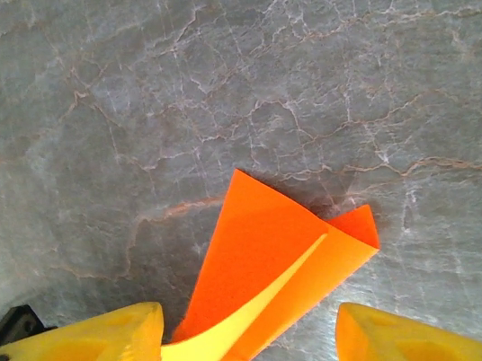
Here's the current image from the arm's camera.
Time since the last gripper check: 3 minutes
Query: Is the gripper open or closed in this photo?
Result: It is open
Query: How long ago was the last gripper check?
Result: 3 minutes
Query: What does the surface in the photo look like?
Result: It is a grey, stone-like surface with pale and brownish veins.
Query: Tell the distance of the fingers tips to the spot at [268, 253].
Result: Close to 8.0 centimeters.
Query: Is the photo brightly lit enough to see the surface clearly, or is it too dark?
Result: Bright enough to see clearly
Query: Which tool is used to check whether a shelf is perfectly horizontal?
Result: A spirit level
